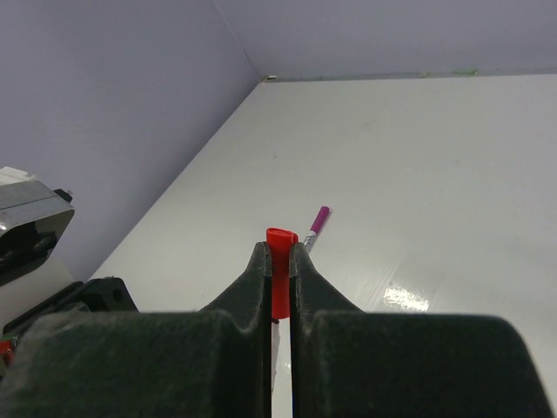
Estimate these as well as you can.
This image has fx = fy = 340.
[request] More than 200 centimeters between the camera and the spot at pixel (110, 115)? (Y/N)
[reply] N
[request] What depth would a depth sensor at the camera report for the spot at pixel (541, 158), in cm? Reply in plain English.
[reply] The depth is 38.4 centimeters.
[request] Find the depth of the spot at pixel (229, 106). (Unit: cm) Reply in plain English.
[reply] The camera is 84.0 centimeters from the spot at pixel (229, 106).
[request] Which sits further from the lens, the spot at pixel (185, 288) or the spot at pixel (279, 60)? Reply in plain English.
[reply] The spot at pixel (279, 60) lies farther out.
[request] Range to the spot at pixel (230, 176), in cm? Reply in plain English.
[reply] Its depth is about 65.5 centimeters.
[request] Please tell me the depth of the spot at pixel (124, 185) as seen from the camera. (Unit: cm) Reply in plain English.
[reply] Roughly 70.7 centimeters.
